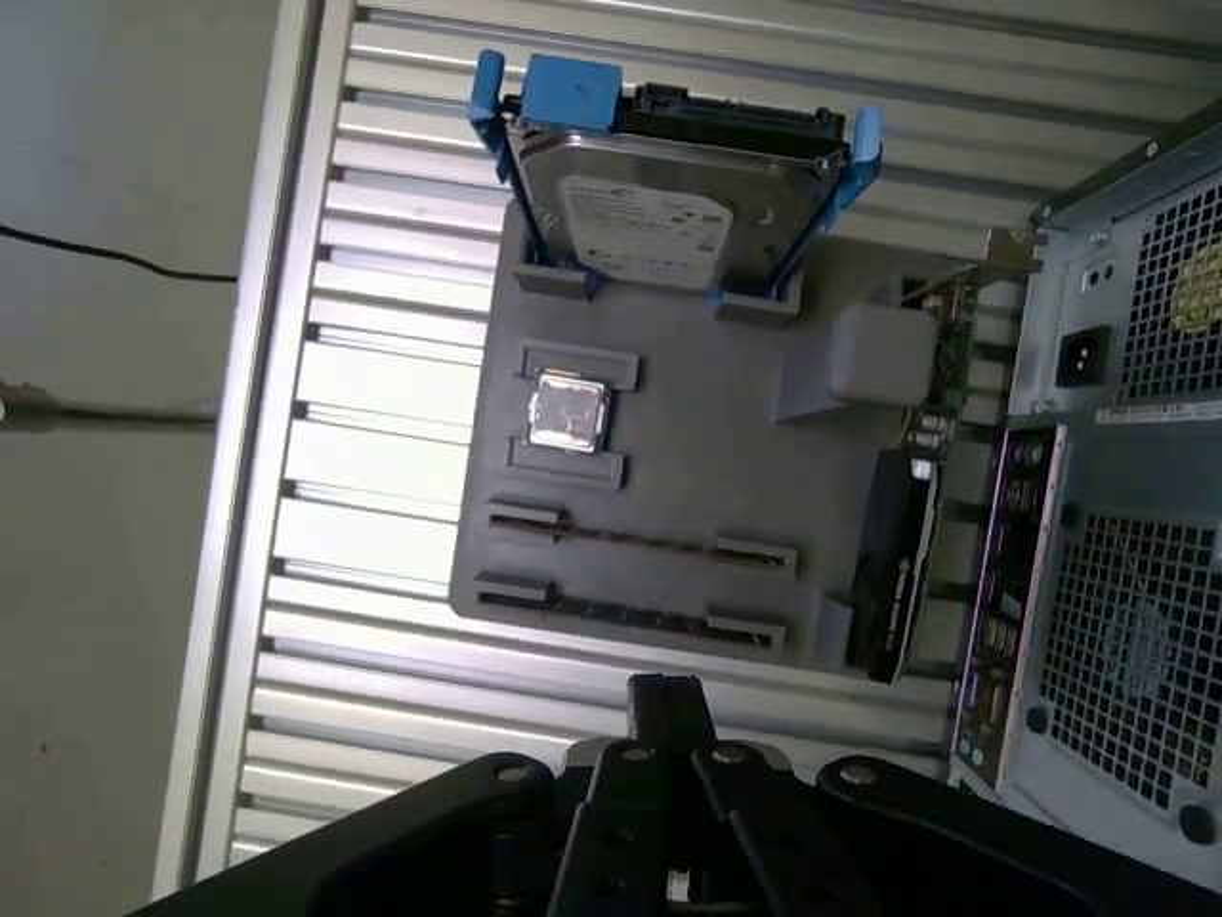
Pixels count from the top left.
If you ran a tape measure from the lens to each object, which of the square silver CPU chip at pixel [566, 419] or the hard drive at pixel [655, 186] would give the smaller reading?
=> The hard drive
If both were identical tools, which would look smaller to this wrist camera, the square silver CPU chip at pixel [566, 419] or the hard drive?
=> The square silver CPU chip
